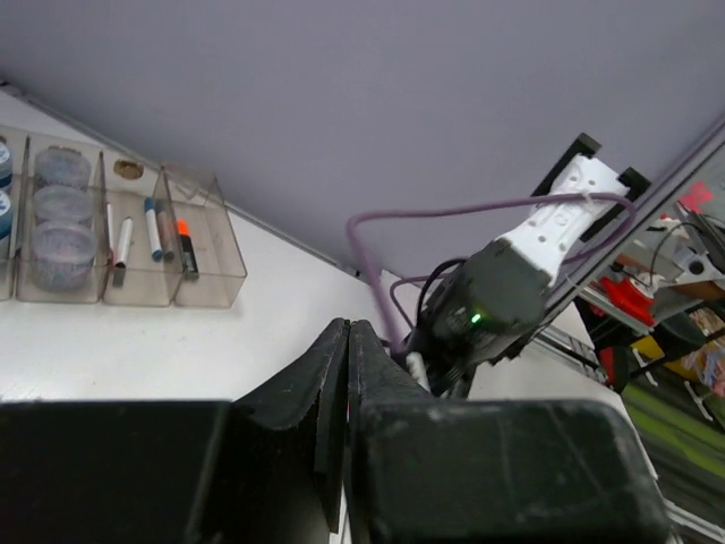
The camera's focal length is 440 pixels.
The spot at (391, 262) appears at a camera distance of 33.0 in.
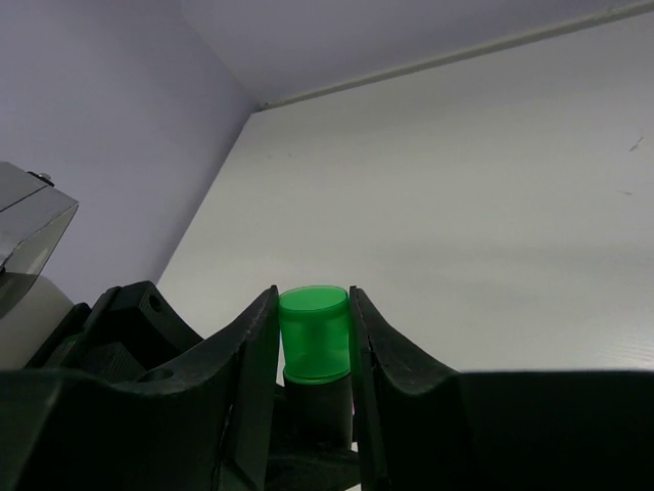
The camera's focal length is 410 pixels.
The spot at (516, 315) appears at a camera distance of 13.2 in.
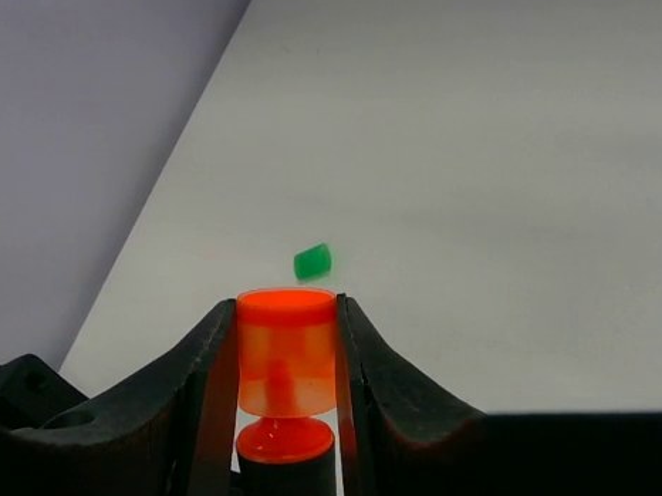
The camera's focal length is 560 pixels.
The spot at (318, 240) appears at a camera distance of 19.8 in.
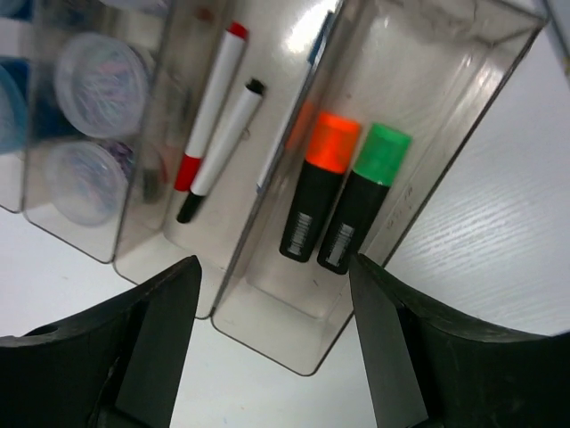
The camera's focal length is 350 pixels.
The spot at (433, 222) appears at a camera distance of 9.2 in.
